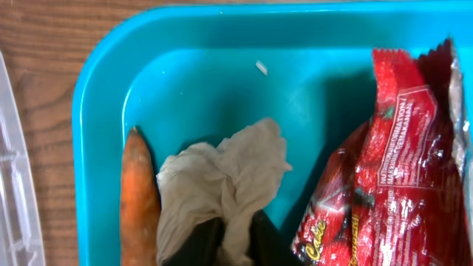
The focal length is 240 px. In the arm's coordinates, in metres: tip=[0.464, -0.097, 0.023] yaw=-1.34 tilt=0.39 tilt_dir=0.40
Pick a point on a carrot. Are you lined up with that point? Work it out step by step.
Carrot: at (140, 209)
Spot straight below the gripper: (239, 198)
Offset right in the picture: about -0.042 m
Offset up in the picture: about 0.000 m
Picture right, in the arm's axes = (cos(yaw), sin(yaw)) = (cos(-1.34), sin(-1.34)) = (0.229, -0.973)
Picture up, in the arm's axes = (-sin(yaw), cos(yaw)) = (0.973, 0.229)
Move = offset right * picture right + offset up * picture up = -0.042 * (0.229, -0.973) + 0.000 * (0.973, 0.229) = (-0.010, 0.041) m
New position = tip + move = (0.464, -0.097) + (-0.010, 0.041) = (0.454, -0.056) m
Distance to move = sqrt((-0.010)^2 + 0.041^2) = 0.042 m
Lined up (within 0.02 m)? 0.042 >= 0.02, so no
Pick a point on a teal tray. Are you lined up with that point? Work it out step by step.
Teal tray: at (173, 80)
Spot straight below the gripper: (239, 198)
Offset right in the picture: about -0.032 m
Offset up in the picture: about 0.058 m
Picture right, in the arm's axes = (cos(yaw), sin(yaw)) = (cos(-1.34), sin(-1.34)) = (0.229, -0.973)
Picture up, in the arm's axes = (-sin(yaw), cos(yaw)) = (0.973, 0.229)
Move = offset right * picture right + offset up * picture up = -0.032 * (0.229, -0.973) + 0.058 * (0.973, 0.229) = (0.049, 0.044) m
New position = tip + move = (0.464, -0.097) + (0.049, 0.044) = (0.513, -0.053) m
Distance to move = sqrt(0.049^2 + 0.044^2) = 0.066 m
Lined up (within 0.02 m)? 0.066 >= 0.02, so no
